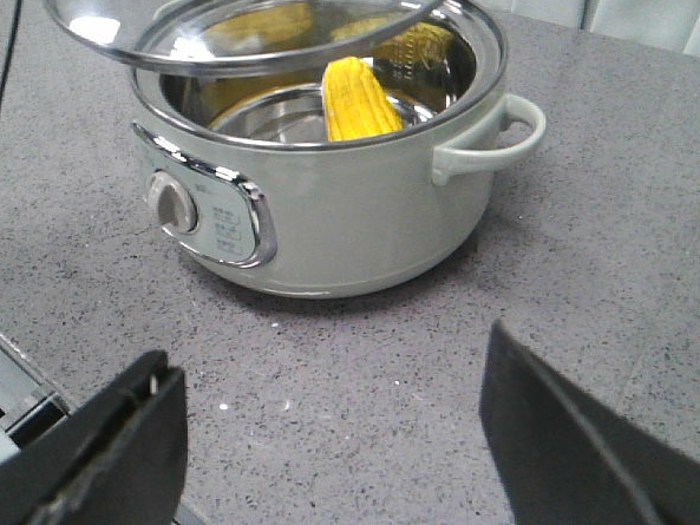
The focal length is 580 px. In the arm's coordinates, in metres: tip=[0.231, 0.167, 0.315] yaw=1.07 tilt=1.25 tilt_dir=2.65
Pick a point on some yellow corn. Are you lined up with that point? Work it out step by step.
Yellow corn: pixel (358, 100)
Going straight down, the gripper lands: below the picture
Offset right in the picture ≈ 0.020 m
Offset up in the picture ≈ 0.293 m
Picture right, in the arm's axes = (cos(yaw), sin(yaw)) = (cos(1.07), sin(1.07)) = (0.480, 0.877)
Picture up, in the arm's axes = (-sin(yaw), cos(yaw)) = (-0.877, 0.480)
Move = offset right × picture right + offset up × picture up = 0.020 × (0.480, 0.877) + 0.293 × (-0.877, 0.480) = (-0.247, 0.158) m
Goal = tip + move = (0.231, 0.167) + (-0.247, 0.158) = (-0.016, 0.325) m
Length of the move = √((-0.247)² + 0.158²) = 0.293 m
Lined up (within 0.02 m)? 0.293 ≥ 0.02, so no
